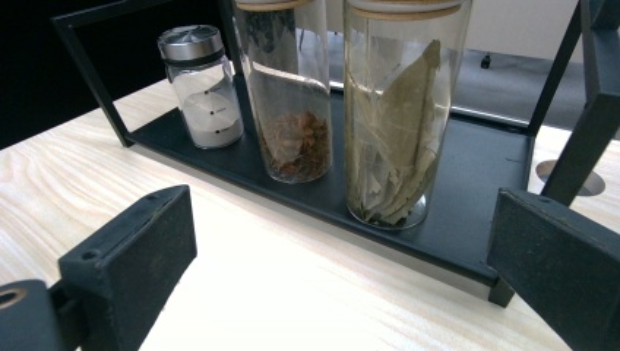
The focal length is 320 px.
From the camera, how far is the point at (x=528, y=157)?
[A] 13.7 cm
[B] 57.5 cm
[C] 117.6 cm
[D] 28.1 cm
[D] 28.1 cm

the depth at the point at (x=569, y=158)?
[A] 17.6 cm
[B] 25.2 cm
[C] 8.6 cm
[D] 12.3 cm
[D] 12.3 cm

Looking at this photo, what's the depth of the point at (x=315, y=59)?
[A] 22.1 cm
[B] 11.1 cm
[A] 22.1 cm

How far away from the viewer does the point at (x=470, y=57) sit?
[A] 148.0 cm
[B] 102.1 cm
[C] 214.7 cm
[C] 214.7 cm

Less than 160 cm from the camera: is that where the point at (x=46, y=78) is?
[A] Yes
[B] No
[A] Yes

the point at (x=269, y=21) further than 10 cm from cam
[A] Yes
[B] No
[A] Yes

